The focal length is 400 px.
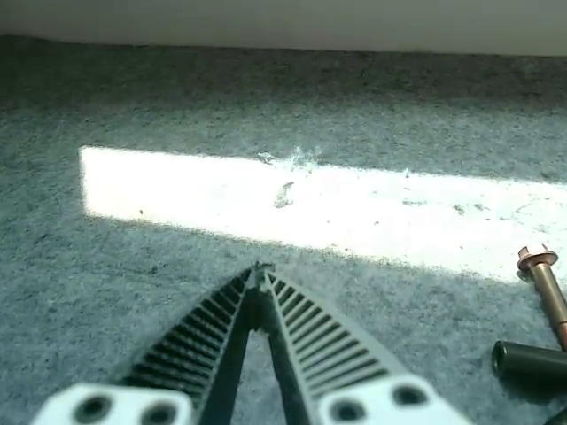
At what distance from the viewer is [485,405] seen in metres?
0.185

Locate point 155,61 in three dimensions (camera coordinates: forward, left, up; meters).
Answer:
(0.428, 0.137, 0.161)

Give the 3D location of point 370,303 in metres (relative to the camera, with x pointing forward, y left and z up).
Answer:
(0.223, -0.049, -0.051)

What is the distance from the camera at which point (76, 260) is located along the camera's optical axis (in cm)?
25.5

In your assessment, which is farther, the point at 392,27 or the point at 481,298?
the point at 392,27

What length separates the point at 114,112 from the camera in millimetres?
366

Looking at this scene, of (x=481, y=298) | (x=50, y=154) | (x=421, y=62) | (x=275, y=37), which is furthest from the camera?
(x=275, y=37)

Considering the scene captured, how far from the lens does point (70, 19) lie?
1.494 ft

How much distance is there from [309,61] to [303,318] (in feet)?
1.158

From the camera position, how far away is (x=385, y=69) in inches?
15.25

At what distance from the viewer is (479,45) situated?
0.392m

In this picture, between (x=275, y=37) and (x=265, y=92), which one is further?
(x=275, y=37)

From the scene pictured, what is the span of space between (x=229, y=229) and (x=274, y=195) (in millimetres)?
42

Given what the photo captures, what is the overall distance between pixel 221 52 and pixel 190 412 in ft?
1.373

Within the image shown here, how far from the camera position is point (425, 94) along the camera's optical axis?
1.168 feet

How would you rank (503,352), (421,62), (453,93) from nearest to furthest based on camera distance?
(503,352)
(453,93)
(421,62)

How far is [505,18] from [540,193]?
198 mm

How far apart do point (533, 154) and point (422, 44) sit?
6.74 inches

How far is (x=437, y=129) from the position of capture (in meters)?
0.322

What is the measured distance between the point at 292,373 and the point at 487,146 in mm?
278

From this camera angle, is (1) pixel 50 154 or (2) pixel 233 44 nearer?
(1) pixel 50 154

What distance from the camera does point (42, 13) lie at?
456 millimetres

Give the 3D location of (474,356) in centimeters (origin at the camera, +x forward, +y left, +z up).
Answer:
(20.0, -9.5, -7.2)
